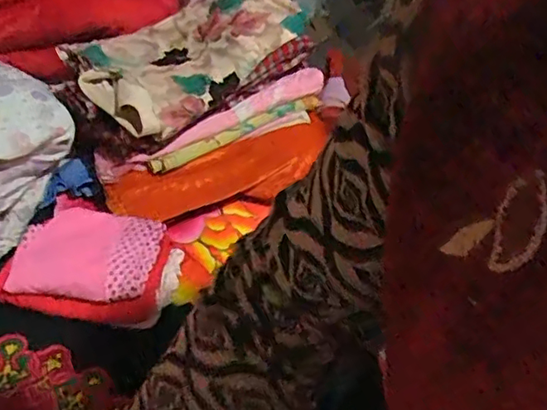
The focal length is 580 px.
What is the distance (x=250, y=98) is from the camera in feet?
2.618

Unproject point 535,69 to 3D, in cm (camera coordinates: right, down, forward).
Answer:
(8.3, -4.3, 18.7)

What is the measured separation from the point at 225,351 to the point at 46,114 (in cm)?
45.0

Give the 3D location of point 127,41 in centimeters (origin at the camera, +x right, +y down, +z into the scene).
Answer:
(-19.8, -22.0, 79.3)

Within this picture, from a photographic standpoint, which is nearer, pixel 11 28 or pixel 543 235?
pixel 543 235

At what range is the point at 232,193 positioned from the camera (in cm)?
75.8

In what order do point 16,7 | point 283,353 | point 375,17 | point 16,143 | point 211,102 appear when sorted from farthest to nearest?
point 375,17 → point 16,7 → point 211,102 → point 16,143 → point 283,353

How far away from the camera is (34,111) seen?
678mm

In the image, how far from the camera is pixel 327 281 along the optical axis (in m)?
0.304

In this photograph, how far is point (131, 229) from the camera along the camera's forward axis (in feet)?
2.239

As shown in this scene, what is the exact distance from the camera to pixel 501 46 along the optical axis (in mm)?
193

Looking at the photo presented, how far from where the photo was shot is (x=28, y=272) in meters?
0.648

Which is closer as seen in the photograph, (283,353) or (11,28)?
(283,353)

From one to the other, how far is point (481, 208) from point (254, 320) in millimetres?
178

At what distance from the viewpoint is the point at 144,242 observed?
668mm

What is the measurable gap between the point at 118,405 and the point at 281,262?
1.144 ft

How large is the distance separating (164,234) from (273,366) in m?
0.371

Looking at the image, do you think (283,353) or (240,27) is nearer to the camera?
(283,353)

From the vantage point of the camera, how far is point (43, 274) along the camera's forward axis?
0.645m

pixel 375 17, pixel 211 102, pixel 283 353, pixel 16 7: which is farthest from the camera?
pixel 375 17

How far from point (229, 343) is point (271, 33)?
0.528 meters

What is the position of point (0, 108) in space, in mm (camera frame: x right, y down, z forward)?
(-311, -110, 662)

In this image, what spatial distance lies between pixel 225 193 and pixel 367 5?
2.061 m
